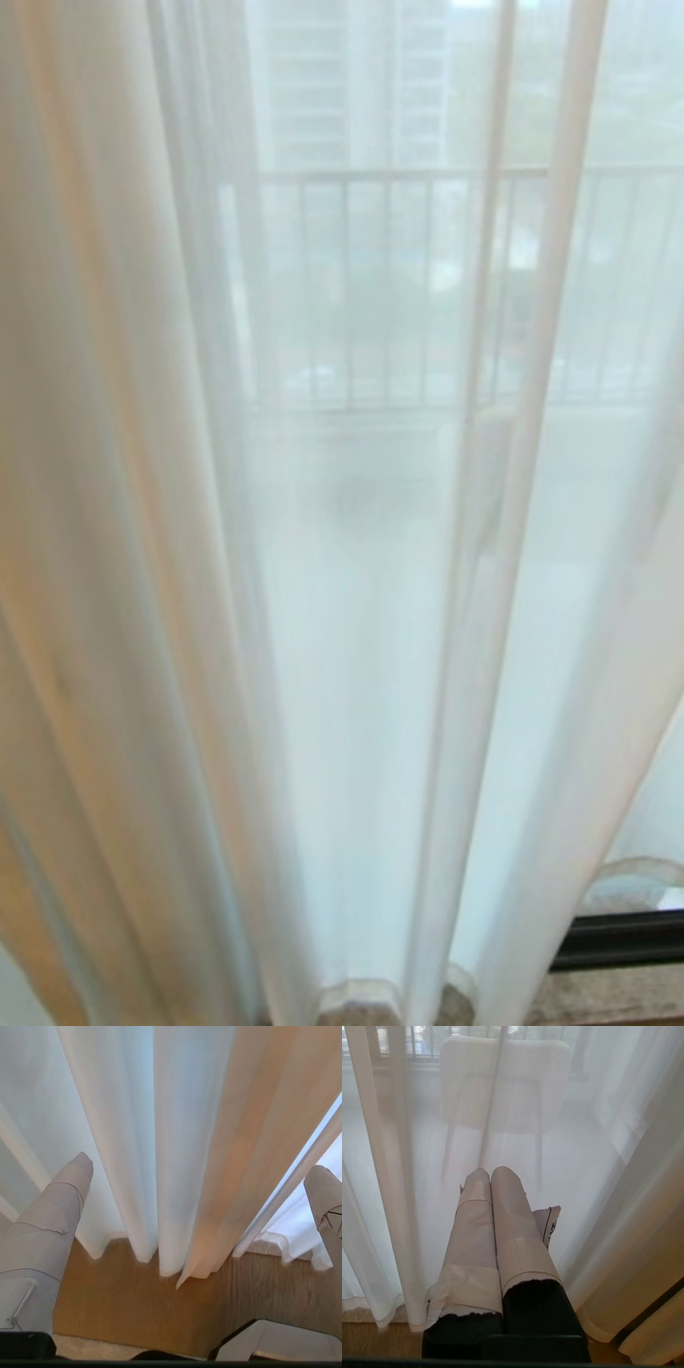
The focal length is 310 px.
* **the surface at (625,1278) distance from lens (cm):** 89
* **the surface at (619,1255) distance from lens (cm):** 76
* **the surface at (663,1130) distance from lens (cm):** 63
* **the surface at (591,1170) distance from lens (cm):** 72
